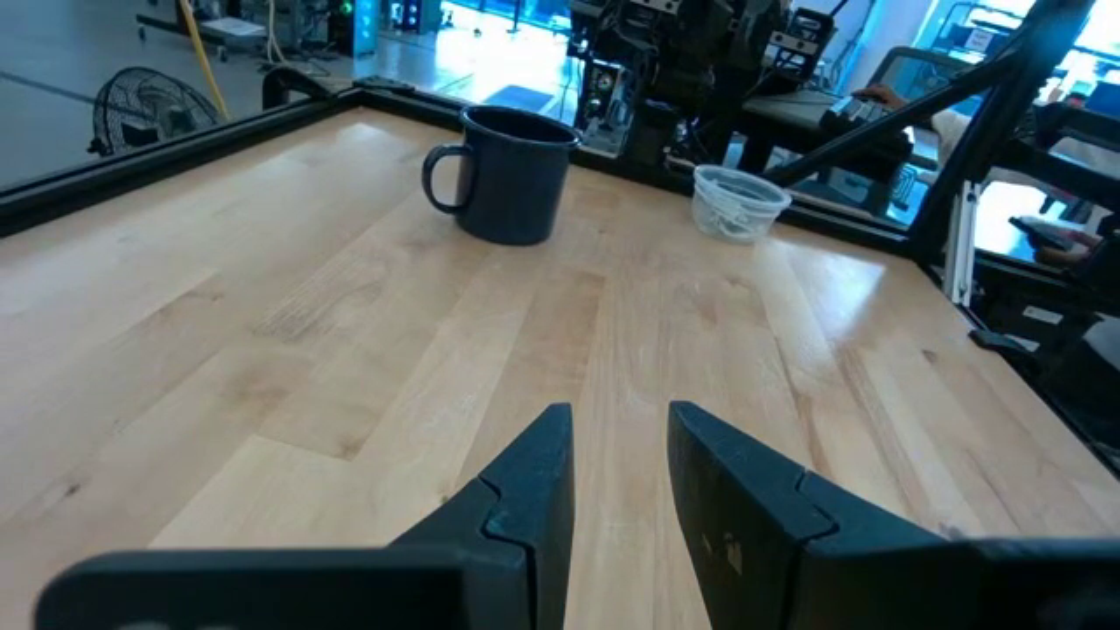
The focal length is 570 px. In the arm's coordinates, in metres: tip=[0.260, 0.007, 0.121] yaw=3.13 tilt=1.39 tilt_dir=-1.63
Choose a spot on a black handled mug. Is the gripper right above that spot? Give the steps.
Black handled mug: pixel (515, 147)
Going straight down, the gripper lands: below the image
Error right in the image ~ -0.039 m
Error up in the image ~ 0.353 m
Image right, in the arm's axes = (cos(yaw), sin(yaw)) = (cos(3.13), sin(3.13)) = (-1.000, 0.012)
Image up, in the arm's axes = (-sin(yaw), cos(yaw)) = (-0.012, -1.000)
Move = error right * image right + error up * image up = -0.039 * (-1.000, 0.012) + 0.353 * (-0.012, -1.000) = (0.035, -0.353) m
Target = tip + move = (0.260, 0.007) + (0.035, -0.353) = (0.295, -0.346) m
Distance to move = sqrt(0.035**2 + (-0.353)**2) = 0.355 m
Lined up (within 0.02 m)? 0.355 >= 0.02, so no
